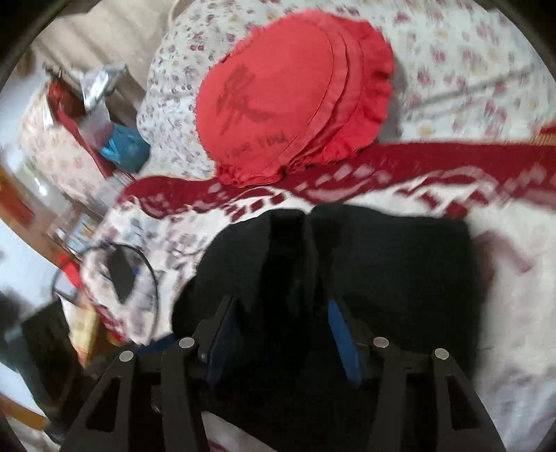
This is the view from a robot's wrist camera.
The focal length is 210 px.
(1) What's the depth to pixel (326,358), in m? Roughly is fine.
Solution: 0.11
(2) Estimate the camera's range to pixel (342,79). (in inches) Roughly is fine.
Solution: 8
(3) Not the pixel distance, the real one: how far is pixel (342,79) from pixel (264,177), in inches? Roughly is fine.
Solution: 8
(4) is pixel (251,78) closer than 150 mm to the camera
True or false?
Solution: False.
